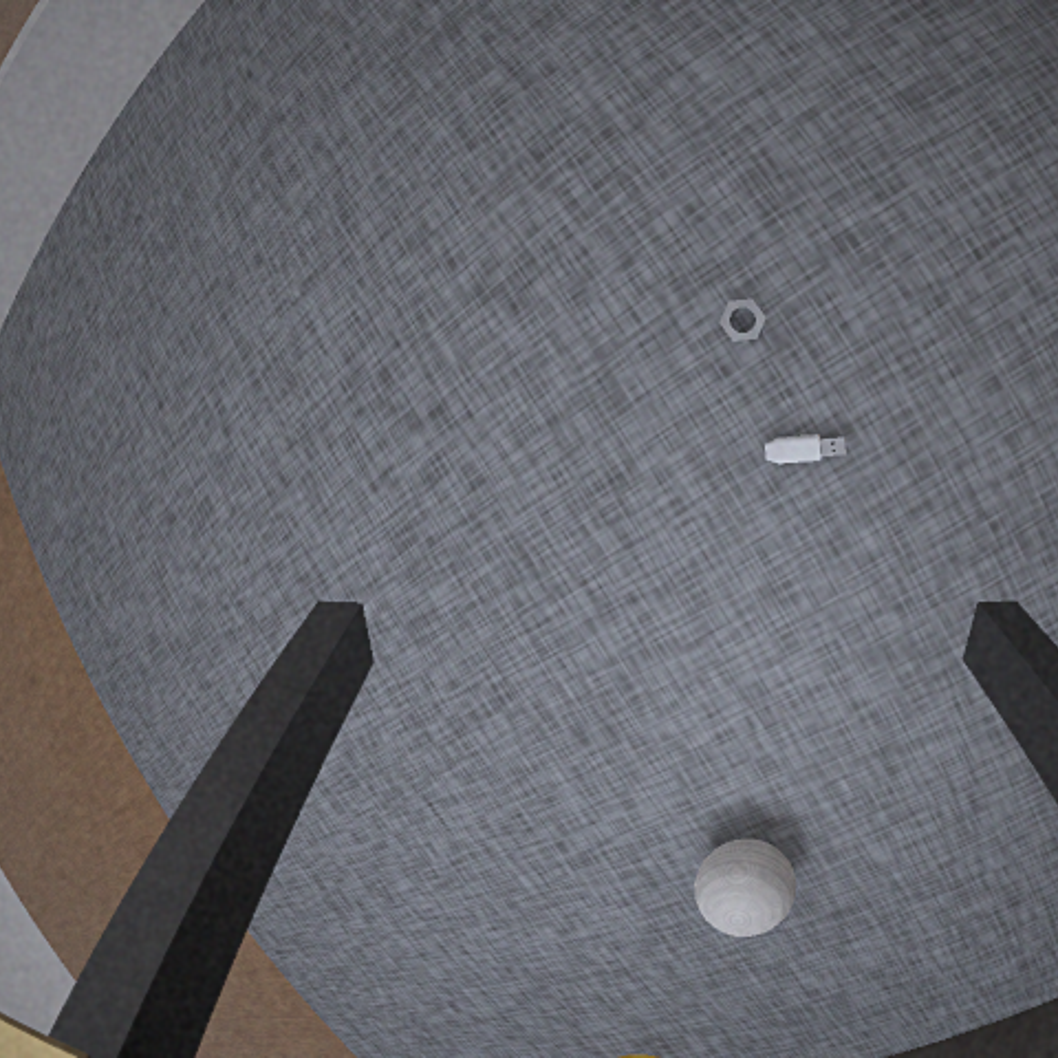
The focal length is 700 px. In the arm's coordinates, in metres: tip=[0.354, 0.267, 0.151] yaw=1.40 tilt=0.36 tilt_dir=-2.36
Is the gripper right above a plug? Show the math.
Plug: pixel (803, 448)
Going straight down, the gripper lands at: (783, 469)
Error right in the picture ~ 0.010 m
Error up in the picture ~ 0.012 m
Picture right, in the arm's axes = (cos(yaw), sin(yaw)) = (cos(1.40), sin(1.40)) = (0.170, 0.985)
Picture up, in the arm's axes = (-sin(yaw), cos(yaw)) = (-0.985, 0.170)
Move = error right * picture right + error up * picture up = 0.010 * (0.170, 0.985) + 0.012 * (-0.985, 0.170) = (-0.010, 0.012) m
New position = tip + move = (0.354, 0.267) + (-0.010, 0.012) = (0.344, 0.279) m
Distance to move = sqrt((-0.010)**2 + 0.012**2) = 0.016 m
Lined up (within 0.02 m)? 0.016 < 0.02, so yes
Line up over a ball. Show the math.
Ball: pixel (746, 887)
Going straight down, the gripper lands at: (783, 469)
Error right in the picture ~ 0.003 m
Error up in the picture ~ -0.208 m
Picture right, in the arm's axes = (cos(yaw), sin(yaw)) = (cos(1.40), sin(1.40)) = (0.170, 0.985)
Picture up, in the arm's axes = (-sin(yaw), cos(yaw)) = (-0.985, 0.170)
Move = error right * picture right + error up * picture up = 0.003 * (0.170, 0.985) + (-0.208) * (-0.985, 0.170) = (0.205, -0.032) m
New position = tip + move = (0.354, 0.267) + (0.205, -0.032) = (0.559, 0.235) m
Distance to move = sqrt(0.205**2 + (-0.032)**2) = 0.207 m
Lined up already (within 0.02 m)? 0.207 >= 0.02, so no
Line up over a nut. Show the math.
Nut: pixel (732, 311)
Going straight down, the gripper lands at: (783, 469)
Error right in the picture ~ -0.024 m
Error up in the picture ~ 0.075 m
Picture right, in the arm's axes = (cos(yaw), sin(yaw)) = (cos(1.40), sin(1.40)) = (0.170, 0.985)
Picture up, in the arm's axes = (-sin(yaw), cos(yaw)) = (-0.985, 0.170)
Move = error right * picture right + error up * picture up = -0.024 * (0.170, 0.985) + 0.075 * (-0.985, 0.170) = (-0.078, -0.011) m
New position = tip + move = (0.354, 0.267) + (-0.078, -0.011) = (0.276, 0.256) m
Distance to move = sqrt((-0.078)**2 + (-0.011)**2) = 0.079 m
Lined up already (within 0.02 m)? 0.079 >= 0.02, so no
